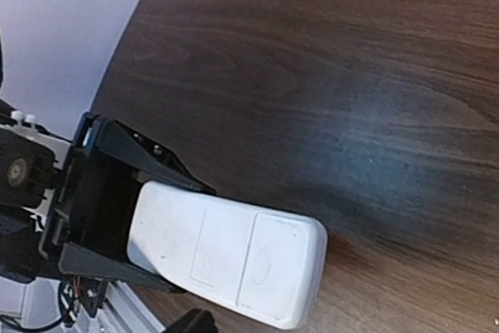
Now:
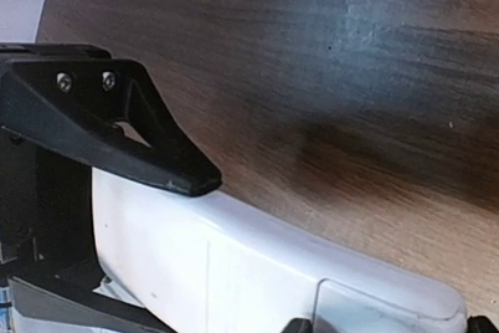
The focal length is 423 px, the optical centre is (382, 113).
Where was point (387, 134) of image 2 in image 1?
[373, 200]
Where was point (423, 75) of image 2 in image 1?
[400, 157]
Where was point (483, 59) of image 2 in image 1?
[442, 145]
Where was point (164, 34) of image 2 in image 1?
[209, 123]
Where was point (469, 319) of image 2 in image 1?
on the gripper
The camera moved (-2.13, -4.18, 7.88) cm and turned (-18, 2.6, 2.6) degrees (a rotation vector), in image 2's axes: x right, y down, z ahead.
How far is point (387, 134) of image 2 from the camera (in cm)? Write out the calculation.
In image 1: (373, 200)
Lens distortion: small
Without the rotation = (373, 200) rotated by (18, -2.6, -2.6) degrees = (355, 67)
Parallax in y = 67 - 134 = -67 px
Pixels from centre = 67 - 113 = -46 px
Depth = (focal length · move down - pixels from centre · move ahead) / parallax = (423 · (-4.18) - (-46) · 7.88) / (-67) = (-1768.14 - (-362.48)) / (-67) = -1405.66 / (-67) = 21.0 cm
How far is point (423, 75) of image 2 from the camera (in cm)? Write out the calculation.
In image 1: (400, 157)
Lens distortion: small
Without the rotation = (400, 157) rotated by (18, -2.6, -2.6) degrees = (380, 22)
Parallax in y = 22 - 75 = -53 px
Pixels from centre = 22 - 113 = -91 px
Depth = (focal length · move down - pixels from centre · move ahead) / parallax = (423 · (-4.18) - (-91) · 7.88) / (-53) = (-1768.14 - (-717.08)) / (-53) = -1051.06 / (-53) = 19.8 cm
